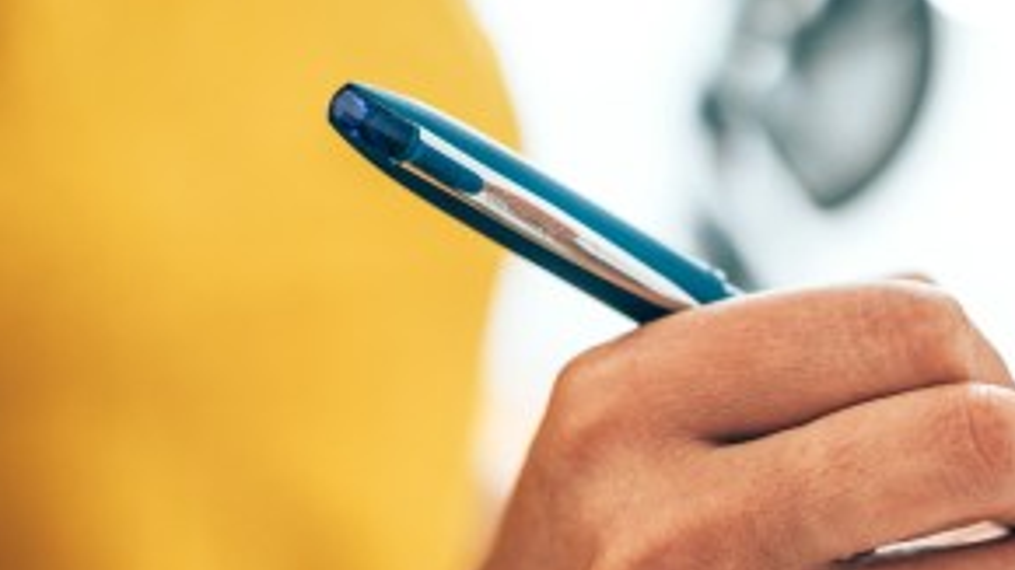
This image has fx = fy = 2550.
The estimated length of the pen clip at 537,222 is 4.6 cm.
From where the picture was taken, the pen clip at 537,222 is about 36.5 cm away.
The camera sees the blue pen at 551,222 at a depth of 36.5 cm.
